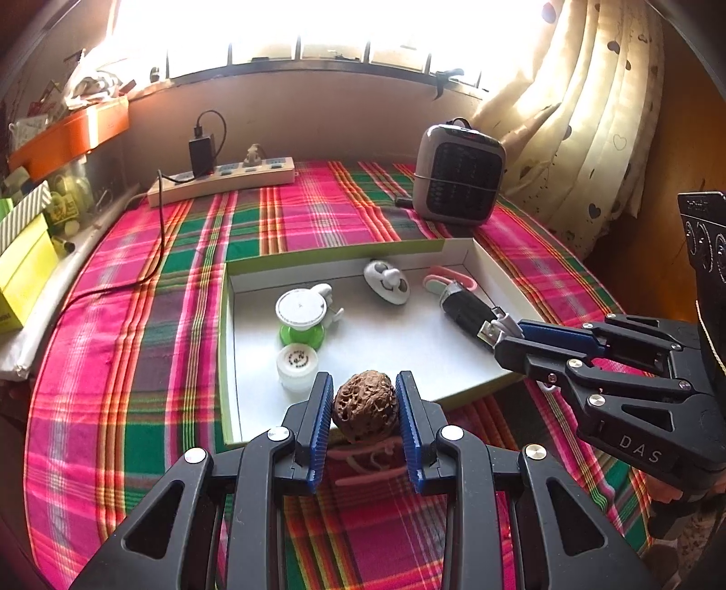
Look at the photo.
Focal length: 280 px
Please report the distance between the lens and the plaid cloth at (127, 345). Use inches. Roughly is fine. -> 7 in
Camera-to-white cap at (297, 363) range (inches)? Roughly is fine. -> 7 in
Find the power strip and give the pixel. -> (223, 179)
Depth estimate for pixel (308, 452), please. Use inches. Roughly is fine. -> 3 in
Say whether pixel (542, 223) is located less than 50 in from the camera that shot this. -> yes
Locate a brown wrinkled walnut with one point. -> (365, 404)
